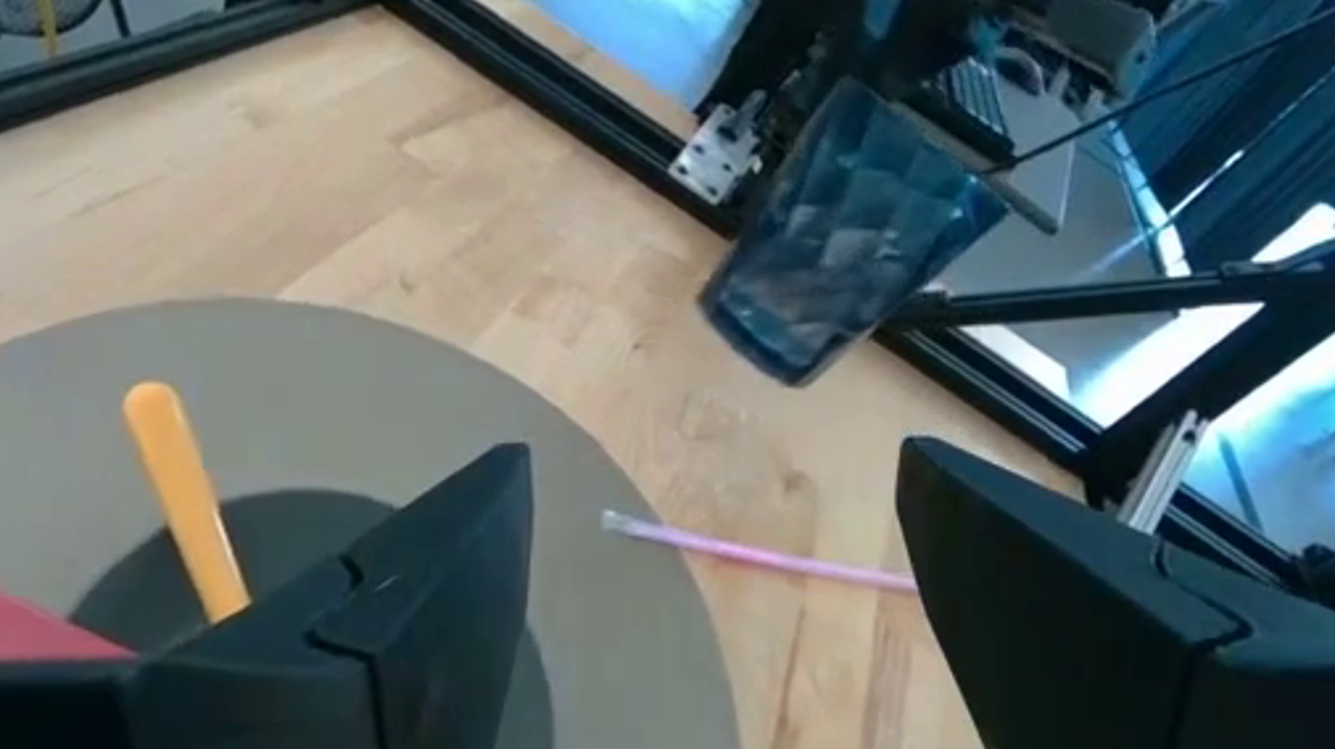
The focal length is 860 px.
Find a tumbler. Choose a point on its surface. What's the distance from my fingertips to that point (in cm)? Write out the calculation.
Where the fingertips would meet: at (711, 470), depth ≈ 11.0 cm
Tumbler: at (842, 233), depth ≈ 35.3 cm
Ahead = object depth − fingertip depth = 35.3 − 11.0 = 24.3 cm
Right of the fingertips ≈ 7.7 cm
Down from the fingertips ≈ -5.5 cm
Total distance = √(ahead² + right² + down²) = √(24.3² + 7.7² + (-5.5)²) = 26.1 cm
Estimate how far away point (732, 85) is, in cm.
91.8
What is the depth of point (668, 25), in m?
3.281
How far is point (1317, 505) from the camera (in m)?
3.212
